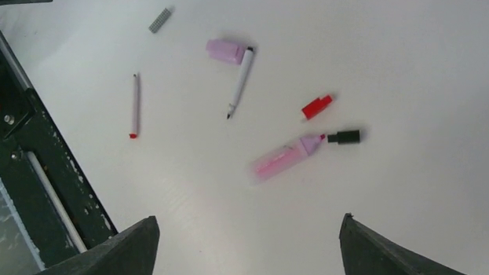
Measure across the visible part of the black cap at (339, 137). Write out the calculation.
Physical span ≈ 3.4 cm
Endpoints: (327, 138), (360, 136)
Apparent span = √((360 - 327)² + (138 - 136)²) = 33 px
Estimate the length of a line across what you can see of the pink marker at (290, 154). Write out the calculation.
Physical span ≈ 9.0 cm
Endpoints: (253, 174), (325, 136)
Apparent span = √((325 - 253)² + (174 - 136)²) = 81 px
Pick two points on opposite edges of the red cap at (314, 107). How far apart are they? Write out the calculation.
Physical span ≈ 3.4 cm
Endpoints: (304, 115), (330, 96)
Apparent span = √((330 - 304)² + (115 - 96)²) = 32 px
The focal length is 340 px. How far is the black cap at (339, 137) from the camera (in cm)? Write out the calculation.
Distance = focal length · physical span / apparent span = 340 · 3.4 / 33 = 35.0 cm
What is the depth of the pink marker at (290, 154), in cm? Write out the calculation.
Distance = focal length · physical span / apparent span = 340 · 9.0 / 81 = 37.8 cm
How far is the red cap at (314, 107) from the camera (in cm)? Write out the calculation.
Distance = focal length · physical span / apparent span = 340 · 3.4 / 32 = 36.1 cm
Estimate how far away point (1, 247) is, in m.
0.49
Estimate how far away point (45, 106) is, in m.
0.49
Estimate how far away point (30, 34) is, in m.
0.52
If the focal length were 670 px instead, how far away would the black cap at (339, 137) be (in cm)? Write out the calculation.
Distance = focal length · physical span / apparent span = 670 · 3.4 / 33 = 69.0 cm
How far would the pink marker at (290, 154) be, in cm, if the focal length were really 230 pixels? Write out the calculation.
Distance = focal length · physical span / apparent span = 230 · 9.0 / 81 = 25.6 cm
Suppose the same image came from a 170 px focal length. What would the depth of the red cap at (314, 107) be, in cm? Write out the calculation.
Distance = focal length · physical span / apparent span = 170 · 3.4 / 32 = 18.1 cm
